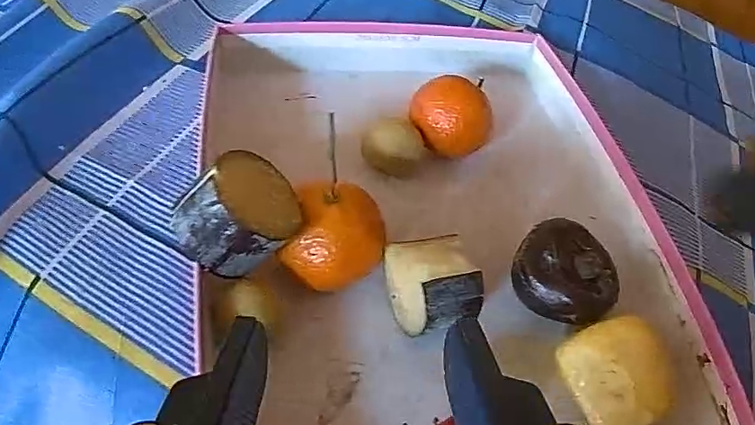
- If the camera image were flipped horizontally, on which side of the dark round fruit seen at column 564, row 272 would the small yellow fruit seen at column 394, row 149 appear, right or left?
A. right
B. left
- A
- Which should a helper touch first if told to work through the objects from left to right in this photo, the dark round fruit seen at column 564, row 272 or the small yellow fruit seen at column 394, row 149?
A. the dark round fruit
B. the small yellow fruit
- B
